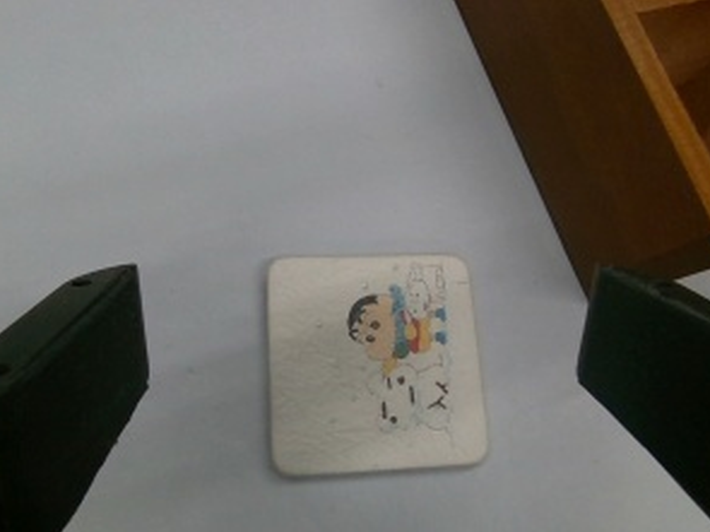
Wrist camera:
In the real world, how wide is the small white square card at <374, 362>?
A. 5.7 centimetres
B. 3.2 centimetres
A
